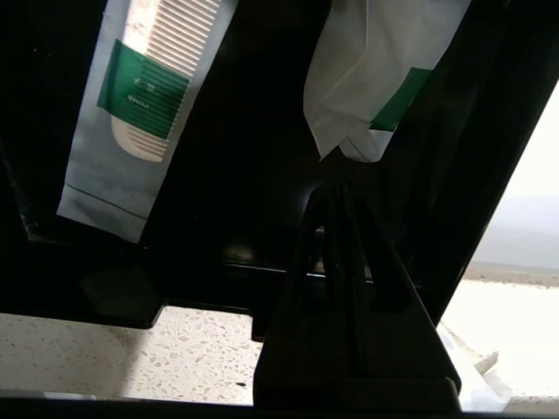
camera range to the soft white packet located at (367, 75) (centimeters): 13.5
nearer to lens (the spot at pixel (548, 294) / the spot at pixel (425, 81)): spot at pixel (425, 81)
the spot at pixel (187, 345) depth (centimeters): 24.6
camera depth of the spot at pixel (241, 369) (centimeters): 25.4
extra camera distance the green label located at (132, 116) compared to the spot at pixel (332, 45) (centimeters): 2.1
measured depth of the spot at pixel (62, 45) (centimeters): 14.5
